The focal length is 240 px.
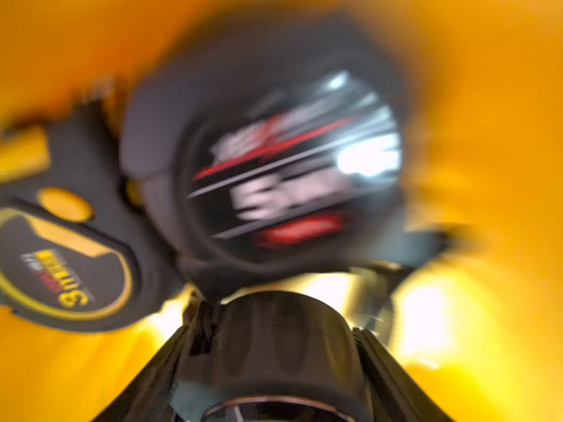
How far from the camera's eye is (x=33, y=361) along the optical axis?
0.280 feet

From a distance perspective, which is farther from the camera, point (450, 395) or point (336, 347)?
point (450, 395)

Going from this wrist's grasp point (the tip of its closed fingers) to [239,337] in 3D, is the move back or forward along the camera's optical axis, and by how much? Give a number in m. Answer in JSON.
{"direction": "back", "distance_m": 0.027}

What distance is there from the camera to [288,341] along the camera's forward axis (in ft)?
0.221

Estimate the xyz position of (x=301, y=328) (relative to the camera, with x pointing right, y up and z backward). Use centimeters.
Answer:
(0.6, -3.3, -7.1)

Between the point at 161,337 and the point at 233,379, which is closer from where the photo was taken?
the point at 233,379

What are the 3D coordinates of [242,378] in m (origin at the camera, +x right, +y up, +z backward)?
(-0.010, -0.040, -0.061)

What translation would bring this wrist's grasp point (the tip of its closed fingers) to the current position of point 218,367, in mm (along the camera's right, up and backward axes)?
(-15, 9, 32)

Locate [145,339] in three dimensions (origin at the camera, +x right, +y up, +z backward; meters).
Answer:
(-0.071, -0.062, -0.122)

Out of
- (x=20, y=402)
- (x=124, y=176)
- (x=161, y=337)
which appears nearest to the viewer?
(x=124, y=176)

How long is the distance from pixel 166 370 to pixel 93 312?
30mm

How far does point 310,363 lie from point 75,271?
71 mm

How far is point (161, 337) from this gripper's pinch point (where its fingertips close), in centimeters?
7.2

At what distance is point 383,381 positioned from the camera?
0.071 m

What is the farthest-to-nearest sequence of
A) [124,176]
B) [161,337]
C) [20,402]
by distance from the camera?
[161,337]
[20,402]
[124,176]

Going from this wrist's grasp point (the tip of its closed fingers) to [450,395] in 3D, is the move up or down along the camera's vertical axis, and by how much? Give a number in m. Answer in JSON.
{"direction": "down", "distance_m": 0.055}

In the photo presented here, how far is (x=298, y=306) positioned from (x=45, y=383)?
0.099 metres

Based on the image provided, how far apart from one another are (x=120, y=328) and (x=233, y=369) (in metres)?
0.046

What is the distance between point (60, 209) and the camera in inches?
2.32

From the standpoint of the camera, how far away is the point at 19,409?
3.18 inches

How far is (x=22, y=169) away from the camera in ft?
0.179

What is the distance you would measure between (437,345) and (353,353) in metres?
0.113

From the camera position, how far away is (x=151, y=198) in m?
0.053

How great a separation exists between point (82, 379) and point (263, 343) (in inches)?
3.48

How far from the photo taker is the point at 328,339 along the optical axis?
71 millimetres

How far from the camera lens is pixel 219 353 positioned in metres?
0.067

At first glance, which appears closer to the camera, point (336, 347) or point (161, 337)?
point (336, 347)
